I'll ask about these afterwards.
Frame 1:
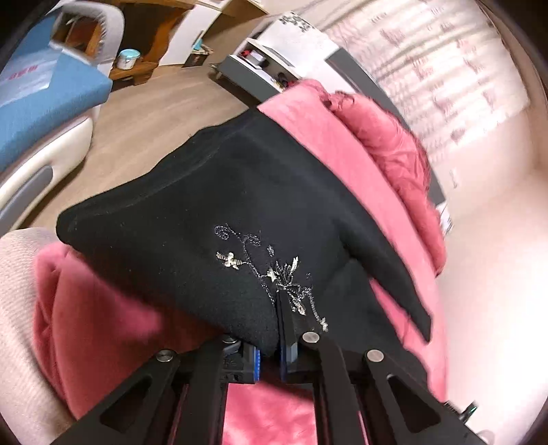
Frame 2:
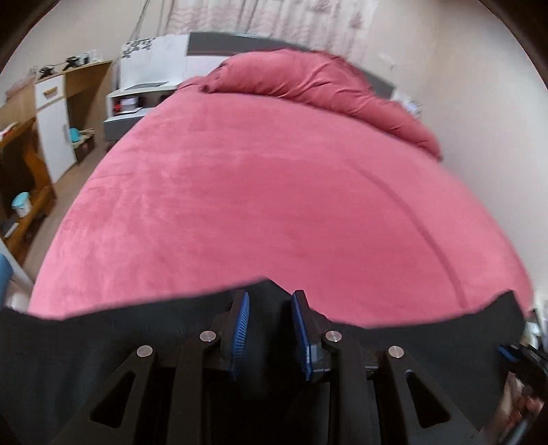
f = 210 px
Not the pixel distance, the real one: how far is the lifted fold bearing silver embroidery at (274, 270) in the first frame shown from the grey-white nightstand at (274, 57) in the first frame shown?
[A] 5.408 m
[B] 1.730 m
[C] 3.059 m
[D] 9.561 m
B
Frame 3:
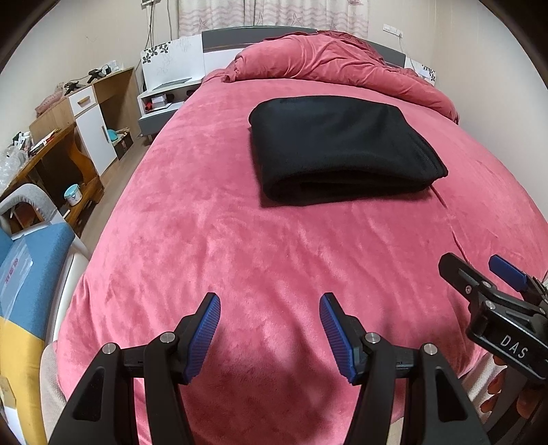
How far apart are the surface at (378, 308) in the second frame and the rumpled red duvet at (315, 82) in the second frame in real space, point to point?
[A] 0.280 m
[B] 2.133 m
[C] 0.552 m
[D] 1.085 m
D
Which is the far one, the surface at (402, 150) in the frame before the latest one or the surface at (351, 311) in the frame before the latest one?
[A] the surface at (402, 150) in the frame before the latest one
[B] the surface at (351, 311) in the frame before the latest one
A
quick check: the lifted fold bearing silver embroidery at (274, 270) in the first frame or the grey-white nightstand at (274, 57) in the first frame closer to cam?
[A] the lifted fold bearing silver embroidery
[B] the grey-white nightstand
A
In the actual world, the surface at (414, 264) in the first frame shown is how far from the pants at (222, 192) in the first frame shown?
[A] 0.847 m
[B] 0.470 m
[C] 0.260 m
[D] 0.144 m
A
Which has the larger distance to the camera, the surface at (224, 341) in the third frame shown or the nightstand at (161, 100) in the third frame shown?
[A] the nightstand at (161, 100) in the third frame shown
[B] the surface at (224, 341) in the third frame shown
A
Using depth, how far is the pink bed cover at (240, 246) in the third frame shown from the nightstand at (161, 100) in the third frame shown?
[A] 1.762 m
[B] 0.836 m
A
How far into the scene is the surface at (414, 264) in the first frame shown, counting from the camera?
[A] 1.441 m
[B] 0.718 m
B
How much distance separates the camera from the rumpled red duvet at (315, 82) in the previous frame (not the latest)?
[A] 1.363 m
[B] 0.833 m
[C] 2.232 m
B
